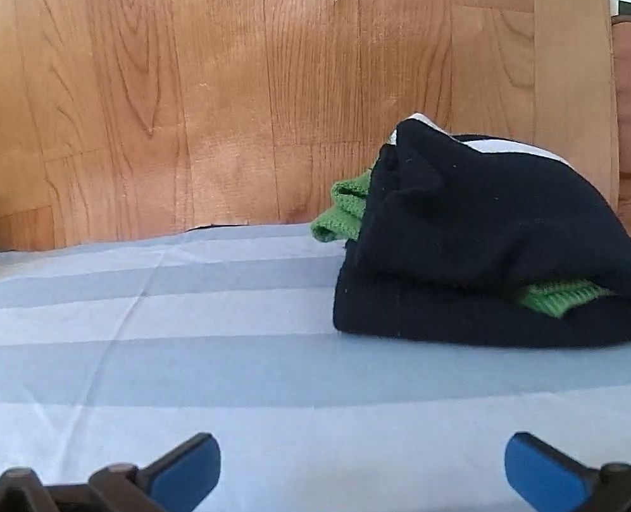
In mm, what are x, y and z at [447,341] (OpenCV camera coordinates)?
(64, 41, 222)

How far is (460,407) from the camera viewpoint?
0.593 feet

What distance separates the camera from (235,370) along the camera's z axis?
0.219m

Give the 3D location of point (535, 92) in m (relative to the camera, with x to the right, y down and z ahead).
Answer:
(0.211, -0.170, 0.417)

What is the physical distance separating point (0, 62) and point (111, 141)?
17.9 cm

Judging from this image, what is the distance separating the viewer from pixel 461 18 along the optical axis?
1.310ft

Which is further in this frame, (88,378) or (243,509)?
(88,378)

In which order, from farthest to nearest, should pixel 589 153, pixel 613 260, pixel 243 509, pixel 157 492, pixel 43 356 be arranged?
pixel 589 153
pixel 43 356
pixel 613 260
pixel 243 509
pixel 157 492

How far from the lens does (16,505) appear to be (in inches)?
2.85

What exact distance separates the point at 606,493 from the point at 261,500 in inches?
4.53

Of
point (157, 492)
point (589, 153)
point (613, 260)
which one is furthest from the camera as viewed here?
point (589, 153)

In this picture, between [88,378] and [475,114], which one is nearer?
[88,378]

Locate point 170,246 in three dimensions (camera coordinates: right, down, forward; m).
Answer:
(-0.129, -0.011, 0.411)

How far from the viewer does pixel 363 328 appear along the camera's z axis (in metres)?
0.232

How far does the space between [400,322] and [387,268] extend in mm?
27

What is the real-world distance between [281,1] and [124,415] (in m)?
0.375

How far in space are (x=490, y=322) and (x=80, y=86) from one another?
43.8 centimetres

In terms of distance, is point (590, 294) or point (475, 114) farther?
point (475, 114)

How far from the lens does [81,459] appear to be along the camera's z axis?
16.8 cm

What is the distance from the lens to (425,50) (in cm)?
41.3

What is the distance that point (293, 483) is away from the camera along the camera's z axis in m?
0.153

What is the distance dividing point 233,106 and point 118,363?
284mm

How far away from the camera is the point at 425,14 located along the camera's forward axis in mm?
401
